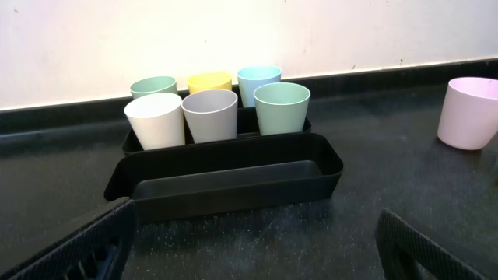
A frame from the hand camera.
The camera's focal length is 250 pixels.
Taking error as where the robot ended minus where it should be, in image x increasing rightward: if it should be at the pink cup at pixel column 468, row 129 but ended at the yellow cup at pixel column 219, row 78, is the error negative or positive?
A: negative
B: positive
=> A
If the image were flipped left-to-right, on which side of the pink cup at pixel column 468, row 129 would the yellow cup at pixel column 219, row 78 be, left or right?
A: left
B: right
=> B
